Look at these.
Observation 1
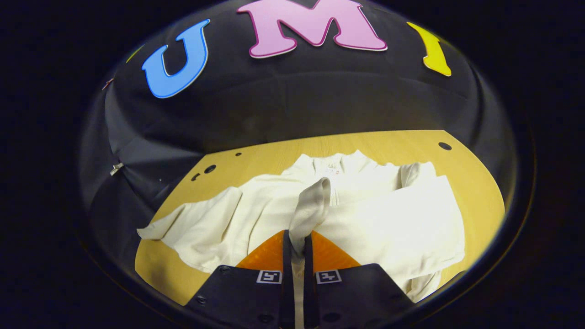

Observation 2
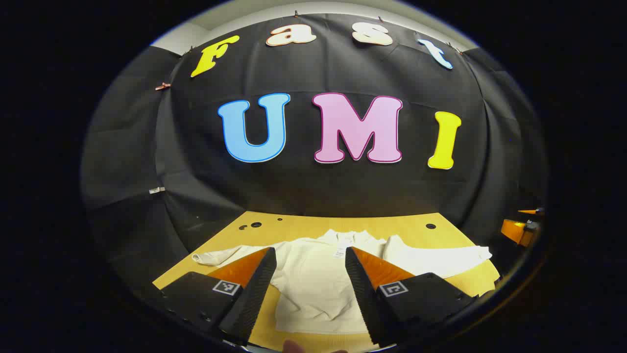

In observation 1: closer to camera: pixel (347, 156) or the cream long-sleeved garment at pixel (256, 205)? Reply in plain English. The cream long-sleeved garment at pixel (256, 205), by the look of it.
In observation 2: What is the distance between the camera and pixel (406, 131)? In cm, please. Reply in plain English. 53.2 cm.
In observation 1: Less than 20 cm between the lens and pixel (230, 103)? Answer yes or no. No
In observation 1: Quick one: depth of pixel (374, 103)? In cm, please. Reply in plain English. Estimated at 35.6 cm.
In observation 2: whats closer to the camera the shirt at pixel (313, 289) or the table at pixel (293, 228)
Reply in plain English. the shirt
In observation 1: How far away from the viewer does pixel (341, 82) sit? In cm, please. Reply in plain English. Roughly 31.9 cm from the viewpoint.
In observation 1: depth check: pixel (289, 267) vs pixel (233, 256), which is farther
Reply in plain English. Farther: pixel (233, 256)
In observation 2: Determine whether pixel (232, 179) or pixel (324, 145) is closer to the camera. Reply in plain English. pixel (324, 145)
